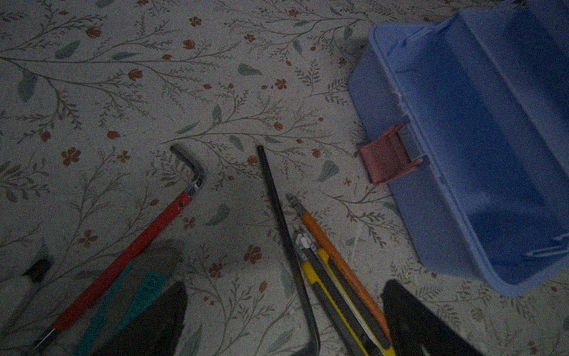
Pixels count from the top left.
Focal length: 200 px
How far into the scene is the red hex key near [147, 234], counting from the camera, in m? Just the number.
0.177
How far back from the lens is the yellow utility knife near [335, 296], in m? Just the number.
0.190
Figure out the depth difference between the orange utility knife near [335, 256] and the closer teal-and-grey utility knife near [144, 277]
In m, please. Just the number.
0.037
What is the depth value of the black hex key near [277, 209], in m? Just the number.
0.206
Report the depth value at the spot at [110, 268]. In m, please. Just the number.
0.166
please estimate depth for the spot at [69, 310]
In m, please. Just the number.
0.154
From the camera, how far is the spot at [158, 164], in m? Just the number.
0.207
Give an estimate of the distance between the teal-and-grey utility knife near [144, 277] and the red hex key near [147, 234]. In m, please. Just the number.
0.033
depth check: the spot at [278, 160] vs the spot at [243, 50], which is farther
spot at [243, 50]
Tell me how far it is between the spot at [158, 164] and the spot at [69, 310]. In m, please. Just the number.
0.126
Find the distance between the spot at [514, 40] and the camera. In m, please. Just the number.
0.247
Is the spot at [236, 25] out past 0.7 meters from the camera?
no
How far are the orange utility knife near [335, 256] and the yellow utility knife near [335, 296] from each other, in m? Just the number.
0.034
